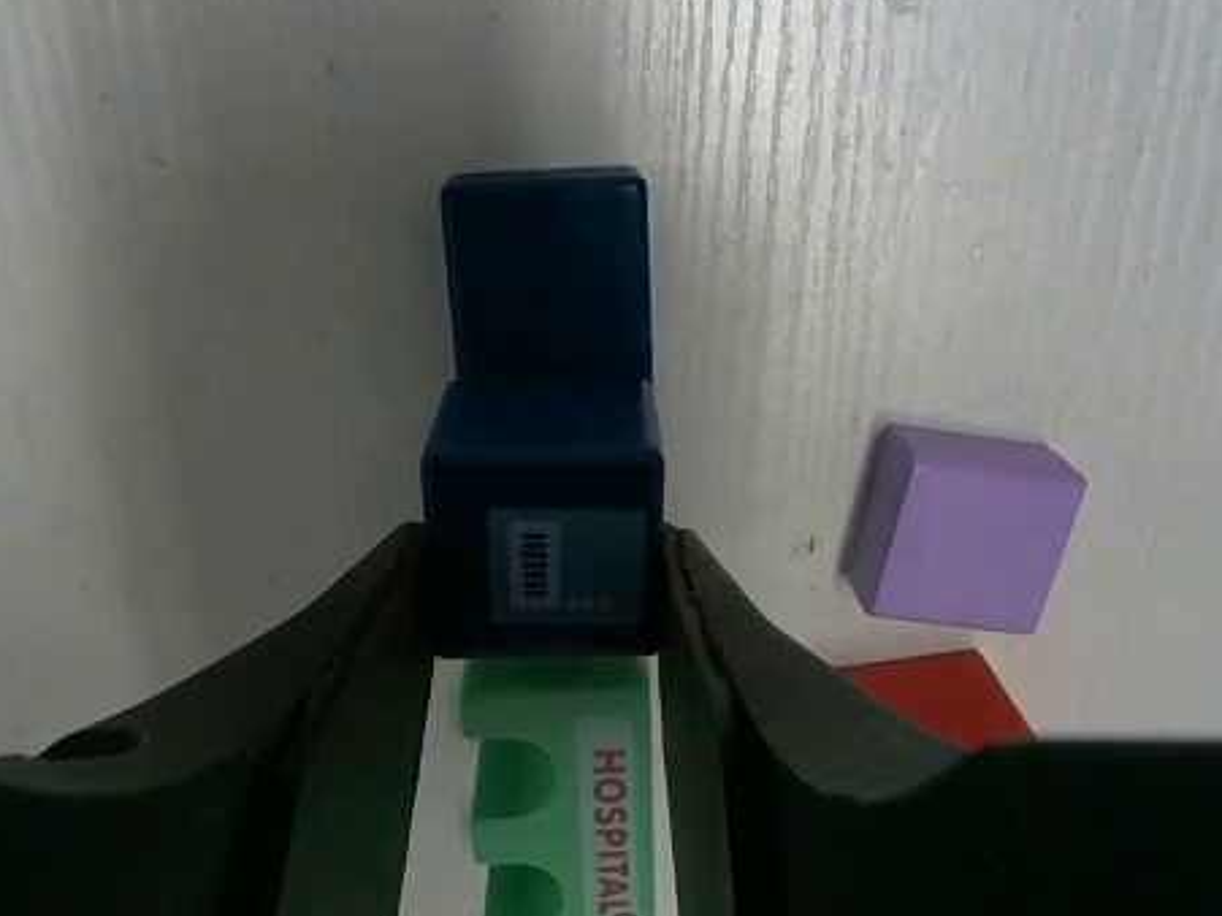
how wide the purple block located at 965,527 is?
0.035 m
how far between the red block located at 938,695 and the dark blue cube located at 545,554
0.092 m
